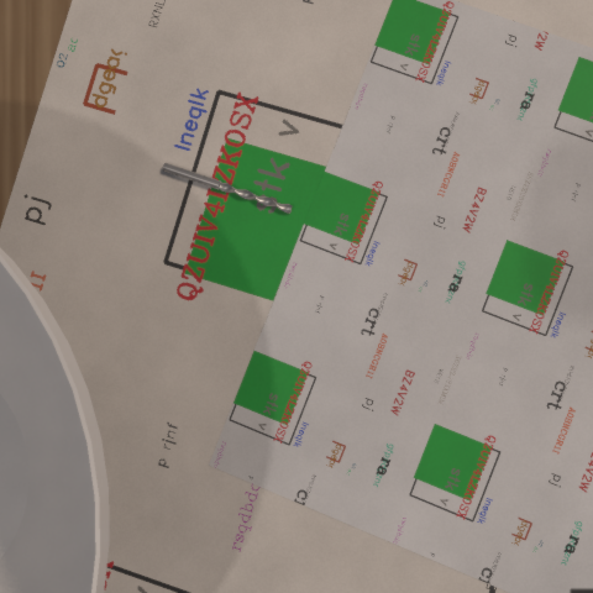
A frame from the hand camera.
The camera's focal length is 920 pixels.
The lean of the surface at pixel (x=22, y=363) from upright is 41 degrees.
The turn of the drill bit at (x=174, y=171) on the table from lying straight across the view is 20 degrees.
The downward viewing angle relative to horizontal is 82 degrees.
